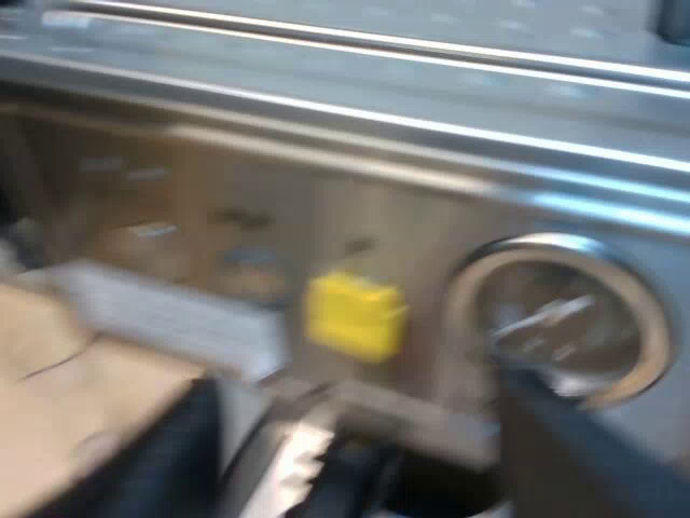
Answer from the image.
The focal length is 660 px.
From the viewpoint, pixel (50, 33) is farther than the gauge at (561, 318) by approximately 5cm.
Pixel (82, 65) and pixel (566, 440) sit about 14cm from each other.
The picture puts pixel (566, 440) at a depth of 10cm.
